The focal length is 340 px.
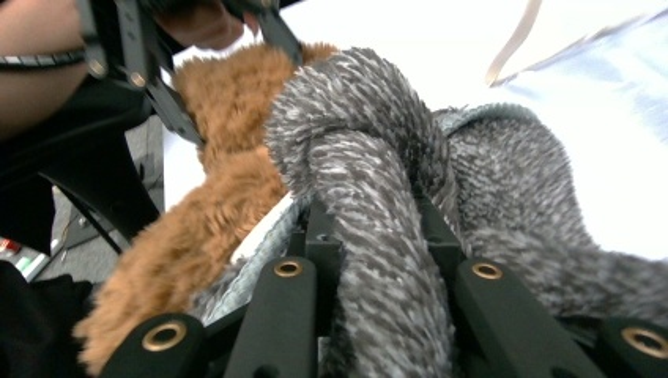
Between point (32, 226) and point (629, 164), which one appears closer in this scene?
point (629, 164)

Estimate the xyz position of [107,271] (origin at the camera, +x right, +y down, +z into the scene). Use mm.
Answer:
(-760, 279, 1144)

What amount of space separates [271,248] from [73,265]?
144.7 centimetres

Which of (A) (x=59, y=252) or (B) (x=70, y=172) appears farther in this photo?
(A) (x=59, y=252)

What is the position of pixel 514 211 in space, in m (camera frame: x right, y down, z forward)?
(0.057, 0.007, 0.108)

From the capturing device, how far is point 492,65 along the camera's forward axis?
0.28m

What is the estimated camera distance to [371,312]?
0.06 meters

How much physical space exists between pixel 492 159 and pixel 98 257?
141.1 cm

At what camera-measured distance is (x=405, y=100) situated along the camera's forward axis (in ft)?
0.30

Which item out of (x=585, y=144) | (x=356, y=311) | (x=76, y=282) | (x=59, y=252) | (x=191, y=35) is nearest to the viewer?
(x=356, y=311)

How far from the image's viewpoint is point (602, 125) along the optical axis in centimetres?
24.8

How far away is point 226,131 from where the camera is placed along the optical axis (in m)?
0.18

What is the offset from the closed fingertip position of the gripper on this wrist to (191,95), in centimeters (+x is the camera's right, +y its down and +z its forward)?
(-9.1, -6.0, 8.4)

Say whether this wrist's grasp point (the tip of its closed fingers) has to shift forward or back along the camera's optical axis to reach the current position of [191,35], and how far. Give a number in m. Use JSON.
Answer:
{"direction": "forward", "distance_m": 0.103}

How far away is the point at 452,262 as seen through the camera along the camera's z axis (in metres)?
0.07

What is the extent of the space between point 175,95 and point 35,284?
0.28 metres

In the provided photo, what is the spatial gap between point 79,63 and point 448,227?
1.175ft

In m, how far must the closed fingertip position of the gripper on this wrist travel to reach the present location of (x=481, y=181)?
0.04

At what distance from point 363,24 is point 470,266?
0.39 metres

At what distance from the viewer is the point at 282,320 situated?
0.06m

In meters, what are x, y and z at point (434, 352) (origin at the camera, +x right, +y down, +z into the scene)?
(0.018, 0.030, 0.062)

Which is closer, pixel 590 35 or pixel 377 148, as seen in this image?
pixel 377 148

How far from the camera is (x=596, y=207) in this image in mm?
215

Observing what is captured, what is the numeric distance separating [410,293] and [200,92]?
6.86 inches

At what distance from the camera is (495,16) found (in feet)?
1.16

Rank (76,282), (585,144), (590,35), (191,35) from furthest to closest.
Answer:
(76,282)
(590,35)
(585,144)
(191,35)

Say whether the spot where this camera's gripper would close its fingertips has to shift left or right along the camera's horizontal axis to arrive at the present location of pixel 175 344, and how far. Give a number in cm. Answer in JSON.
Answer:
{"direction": "left", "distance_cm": 3.4}
